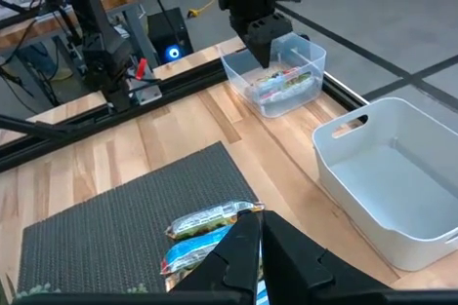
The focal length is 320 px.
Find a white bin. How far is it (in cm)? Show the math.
Pixel: (424, 190)
Edges: (357, 223), (451, 130)
Size in pixels = sqrt((451 - 357)**2 + (223 - 130)**2) = 132 px
Real size ~ 15.4 cm
Depth = focal length * real size / size in pixels = 320 * 15.4 / 132 = 37.3 cm
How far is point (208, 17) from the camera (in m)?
3.292
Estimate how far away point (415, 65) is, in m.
2.007
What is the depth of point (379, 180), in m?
0.435
